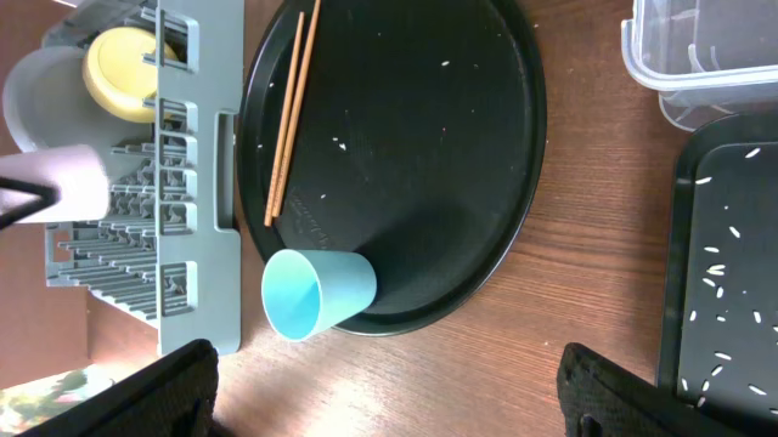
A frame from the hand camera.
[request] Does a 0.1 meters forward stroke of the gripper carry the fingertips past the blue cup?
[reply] No
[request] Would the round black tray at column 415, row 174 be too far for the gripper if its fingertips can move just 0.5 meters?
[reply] No
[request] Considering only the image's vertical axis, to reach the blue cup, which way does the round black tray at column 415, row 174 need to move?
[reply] Down
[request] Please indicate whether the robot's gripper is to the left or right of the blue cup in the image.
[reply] Right
